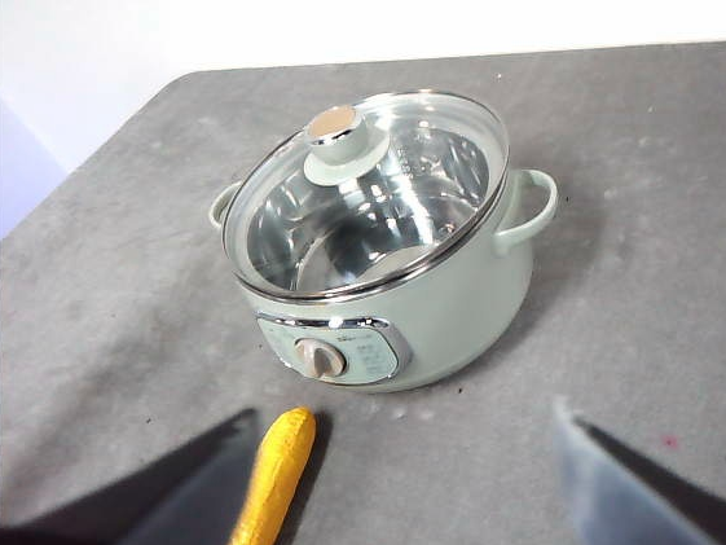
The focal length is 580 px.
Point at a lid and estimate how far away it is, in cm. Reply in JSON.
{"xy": [360, 201], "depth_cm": 51.7}
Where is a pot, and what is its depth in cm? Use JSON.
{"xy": [377, 233], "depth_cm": 53.8}
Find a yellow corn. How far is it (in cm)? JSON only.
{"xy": [285, 447], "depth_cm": 44.7}
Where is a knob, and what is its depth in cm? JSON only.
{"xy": [322, 361], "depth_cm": 42.1}
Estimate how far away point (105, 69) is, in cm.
113.8
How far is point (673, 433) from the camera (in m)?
0.403
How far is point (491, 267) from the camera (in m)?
0.420
